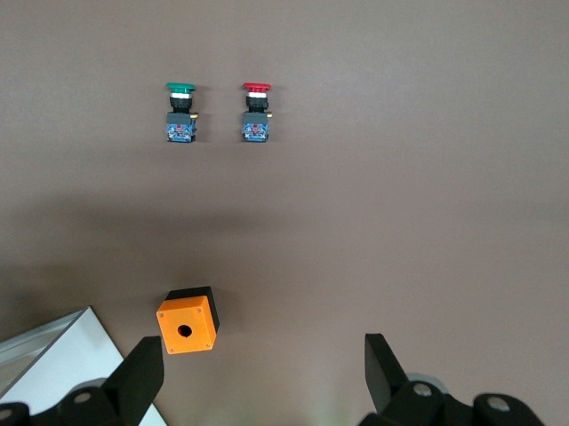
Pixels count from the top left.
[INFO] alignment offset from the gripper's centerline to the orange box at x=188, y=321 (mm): left by 134, down by 144
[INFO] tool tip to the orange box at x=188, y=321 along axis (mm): 343
